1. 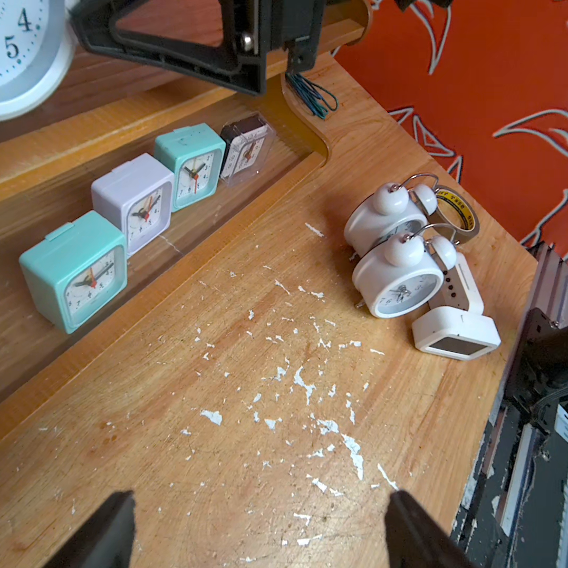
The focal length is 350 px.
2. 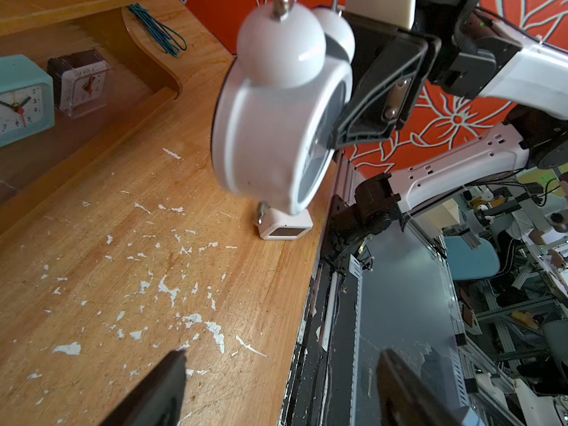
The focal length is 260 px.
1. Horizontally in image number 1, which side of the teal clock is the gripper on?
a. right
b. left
a
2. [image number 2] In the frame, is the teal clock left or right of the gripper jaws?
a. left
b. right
a
